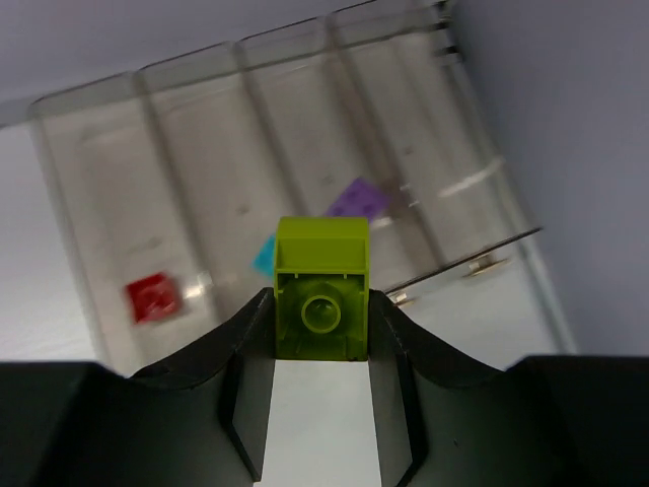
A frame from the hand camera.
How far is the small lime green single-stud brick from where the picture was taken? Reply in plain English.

The camera is 12.8 cm from the small lime green single-stud brick.

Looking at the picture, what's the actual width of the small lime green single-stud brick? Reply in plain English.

Just about 3.1 cm.

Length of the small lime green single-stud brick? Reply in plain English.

It comes to about 4.7 cm.

